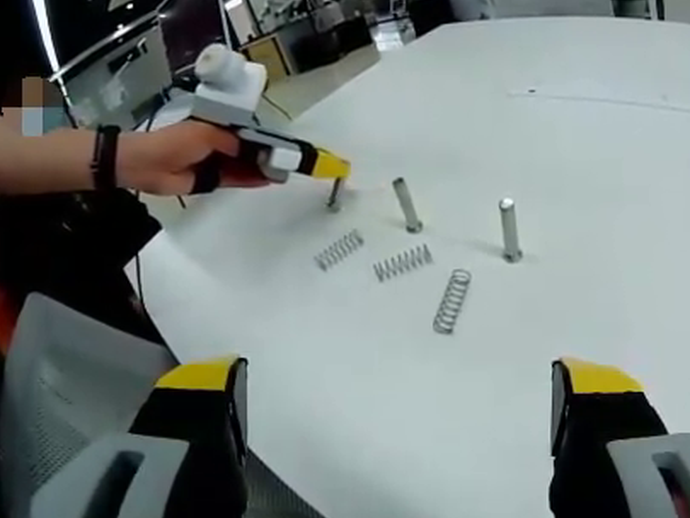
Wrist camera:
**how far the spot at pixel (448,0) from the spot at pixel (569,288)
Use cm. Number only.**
471.2

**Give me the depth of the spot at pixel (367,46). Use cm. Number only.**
458.8

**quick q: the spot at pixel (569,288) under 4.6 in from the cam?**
no

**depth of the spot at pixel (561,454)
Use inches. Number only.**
2.5

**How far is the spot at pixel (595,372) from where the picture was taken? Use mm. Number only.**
74

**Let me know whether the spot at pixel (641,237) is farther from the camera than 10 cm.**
yes

